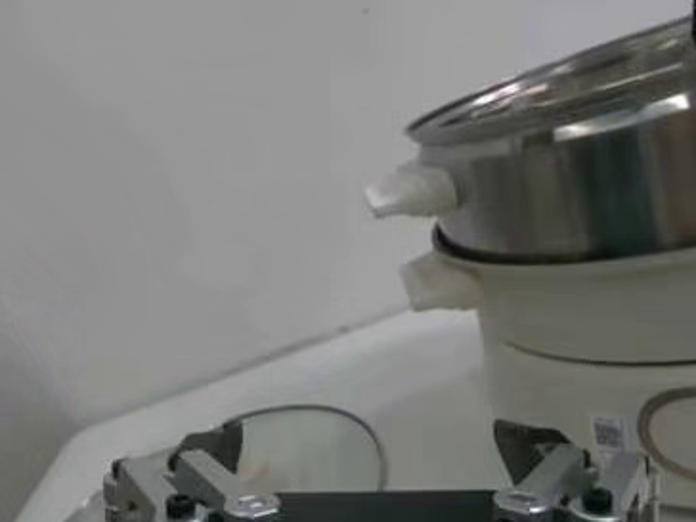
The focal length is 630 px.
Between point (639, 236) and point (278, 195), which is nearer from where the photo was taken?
point (639, 236)

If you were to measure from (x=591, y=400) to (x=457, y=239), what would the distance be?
11.1 centimetres

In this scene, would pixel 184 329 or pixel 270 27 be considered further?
pixel 184 329

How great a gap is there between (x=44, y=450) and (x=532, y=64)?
0.713 m

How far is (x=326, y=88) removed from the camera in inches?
26.72

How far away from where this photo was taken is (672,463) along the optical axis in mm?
295

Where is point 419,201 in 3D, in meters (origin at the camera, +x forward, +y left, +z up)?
(0.340, -0.038, 0.031)

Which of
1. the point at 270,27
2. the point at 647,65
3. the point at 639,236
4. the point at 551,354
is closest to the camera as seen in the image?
the point at 639,236

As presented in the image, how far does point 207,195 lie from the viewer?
2.255 ft

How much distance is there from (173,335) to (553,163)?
0.540 m

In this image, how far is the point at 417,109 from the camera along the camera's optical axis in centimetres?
69.4

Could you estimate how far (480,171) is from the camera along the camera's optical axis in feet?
1.017

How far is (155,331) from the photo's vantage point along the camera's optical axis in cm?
71.1

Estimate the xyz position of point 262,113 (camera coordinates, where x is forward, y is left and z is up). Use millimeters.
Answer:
(677, 92, 157)

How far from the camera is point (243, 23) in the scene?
0.657m

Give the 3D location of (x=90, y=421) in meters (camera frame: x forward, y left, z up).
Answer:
(0.725, 0.303, -0.189)

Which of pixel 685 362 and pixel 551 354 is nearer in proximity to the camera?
pixel 685 362

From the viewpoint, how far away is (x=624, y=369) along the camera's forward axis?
0.297m

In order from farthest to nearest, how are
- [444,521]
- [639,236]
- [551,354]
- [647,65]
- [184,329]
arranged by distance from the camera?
[184,329]
[647,65]
[551,354]
[639,236]
[444,521]

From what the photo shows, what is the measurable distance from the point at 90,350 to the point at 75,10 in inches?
14.30

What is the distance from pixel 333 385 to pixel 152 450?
0.186 m

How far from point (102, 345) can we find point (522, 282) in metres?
0.546

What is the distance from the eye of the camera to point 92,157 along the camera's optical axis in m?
0.666
